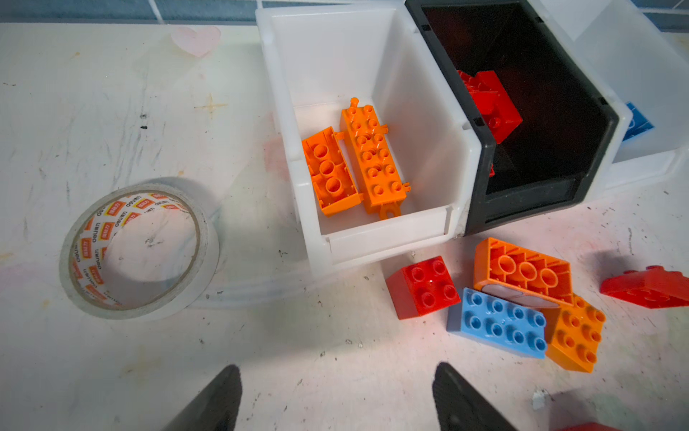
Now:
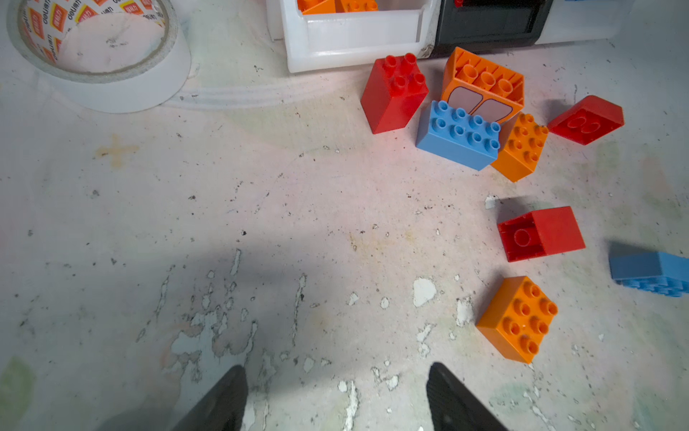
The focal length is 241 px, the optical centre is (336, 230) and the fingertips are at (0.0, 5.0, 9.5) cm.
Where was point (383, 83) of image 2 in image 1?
[409, 295]
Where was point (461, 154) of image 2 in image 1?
[500, 347]
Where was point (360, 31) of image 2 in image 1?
[385, 236]
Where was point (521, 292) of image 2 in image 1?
out of view
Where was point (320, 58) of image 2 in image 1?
[343, 265]
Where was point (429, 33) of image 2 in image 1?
[458, 226]
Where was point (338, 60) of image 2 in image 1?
[362, 261]
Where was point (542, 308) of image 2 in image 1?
out of view
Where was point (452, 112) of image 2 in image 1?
[488, 305]
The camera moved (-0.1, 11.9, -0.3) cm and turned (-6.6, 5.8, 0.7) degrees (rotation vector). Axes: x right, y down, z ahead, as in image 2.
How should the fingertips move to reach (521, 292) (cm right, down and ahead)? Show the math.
Match in image 1: out of view, so can't triangulate
Estimated depth ≈ 17.4 cm
Right of the camera ≈ 13.4 cm
Down from the camera ≈ 4.2 cm
From the fingertips = (right, down, depth) − fingertips = (13.4, 4.2, 17.4) − (0.0, 5.0, 9.5) = (13.4, -0.8, 7.9) cm
If I closed now, would that point be between the fingertips? no
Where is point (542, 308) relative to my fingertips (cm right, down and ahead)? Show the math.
Match in image 1: out of view, so can't triangulate
Estimated depth ≈ 17.3 cm
Right of the camera ≈ 14.8 cm
Down from the camera ≈ 5.2 cm
From the fingertips = (right, down, depth) − fingertips = (14.8, 5.2, 17.3) − (0.0, 5.0, 9.5) = (14.8, 0.2, 7.8) cm
If I closed now, would that point be between the fingertips? no
